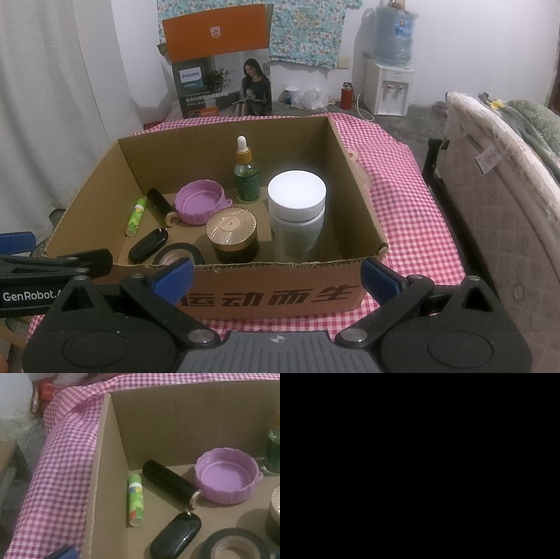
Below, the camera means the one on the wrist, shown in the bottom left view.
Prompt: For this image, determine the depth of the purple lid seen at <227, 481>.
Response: approximately 34.5 cm

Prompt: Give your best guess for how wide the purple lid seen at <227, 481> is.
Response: approximately 7.4 cm

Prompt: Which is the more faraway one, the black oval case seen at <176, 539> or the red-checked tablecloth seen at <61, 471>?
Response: the red-checked tablecloth

